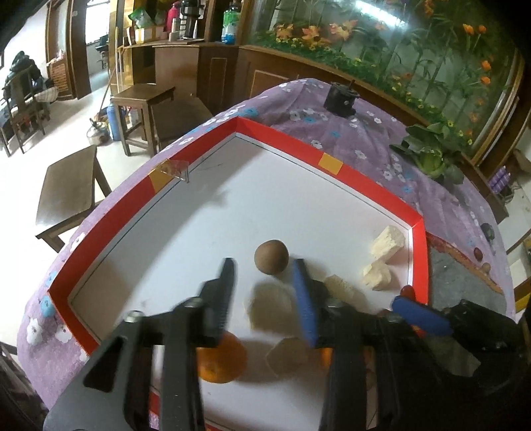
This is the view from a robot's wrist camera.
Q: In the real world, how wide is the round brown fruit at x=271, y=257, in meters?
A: Edge to edge, the round brown fruit at x=271, y=257 spans 0.022 meters.
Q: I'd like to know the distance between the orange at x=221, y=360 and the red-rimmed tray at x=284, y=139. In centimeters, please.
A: As the crow flies, the orange at x=221, y=360 to the red-rimmed tray at x=284, y=139 is 21.6 centimeters.
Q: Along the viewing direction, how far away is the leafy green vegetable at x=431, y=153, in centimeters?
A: The camera sees the leafy green vegetable at x=431, y=153 at a depth of 26.2 centimeters.
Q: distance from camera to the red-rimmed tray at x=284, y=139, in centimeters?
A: Seen from the camera, the red-rimmed tray at x=284, y=139 lies at a depth of 22.1 centimeters.
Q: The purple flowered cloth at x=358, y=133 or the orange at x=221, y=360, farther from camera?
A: As for the purple flowered cloth at x=358, y=133 and the orange at x=221, y=360, the farther away is the purple flowered cloth.
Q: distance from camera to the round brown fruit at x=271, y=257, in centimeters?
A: From the lens, the round brown fruit at x=271, y=257 is about 12.6 centimeters away.
